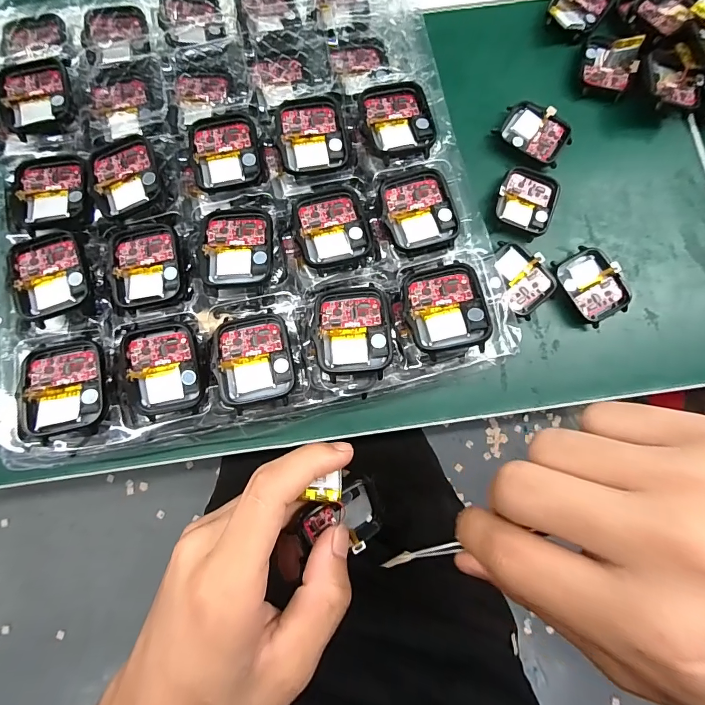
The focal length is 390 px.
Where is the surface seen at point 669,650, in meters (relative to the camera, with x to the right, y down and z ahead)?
(0.078, 0.073, 0.111)

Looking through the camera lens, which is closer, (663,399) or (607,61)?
(607,61)

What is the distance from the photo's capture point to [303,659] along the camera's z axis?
0.552ft

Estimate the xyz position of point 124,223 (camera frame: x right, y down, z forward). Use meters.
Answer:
(-0.124, -0.071, 0.194)

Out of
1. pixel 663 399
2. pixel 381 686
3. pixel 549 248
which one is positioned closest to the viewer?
pixel 549 248

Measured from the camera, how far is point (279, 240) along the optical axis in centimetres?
20.6

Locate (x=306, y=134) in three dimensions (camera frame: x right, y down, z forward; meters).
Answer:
(-0.027, -0.124, 0.206)

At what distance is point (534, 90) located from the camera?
10.80 inches

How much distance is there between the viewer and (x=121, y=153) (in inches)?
7.65

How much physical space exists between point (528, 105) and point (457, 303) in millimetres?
175

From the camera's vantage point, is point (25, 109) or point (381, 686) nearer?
point (25, 109)

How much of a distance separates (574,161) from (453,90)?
9.9 cm

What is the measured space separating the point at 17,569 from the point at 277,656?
3.493 feet

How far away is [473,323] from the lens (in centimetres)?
19.0

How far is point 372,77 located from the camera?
22.0 cm

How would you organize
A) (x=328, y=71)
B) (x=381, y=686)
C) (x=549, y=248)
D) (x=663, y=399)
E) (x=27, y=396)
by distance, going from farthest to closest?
1. (x=663, y=399)
2. (x=381, y=686)
3. (x=549, y=248)
4. (x=328, y=71)
5. (x=27, y=396)

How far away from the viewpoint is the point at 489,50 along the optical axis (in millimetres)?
277

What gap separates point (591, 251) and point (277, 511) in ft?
0.81

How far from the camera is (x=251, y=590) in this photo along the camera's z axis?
0.15 m

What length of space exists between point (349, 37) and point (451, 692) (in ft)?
1.60

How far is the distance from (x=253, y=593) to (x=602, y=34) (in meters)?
0.41

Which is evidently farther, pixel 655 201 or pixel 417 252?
pixel 655 201

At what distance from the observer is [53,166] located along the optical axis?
19.7 centimetres
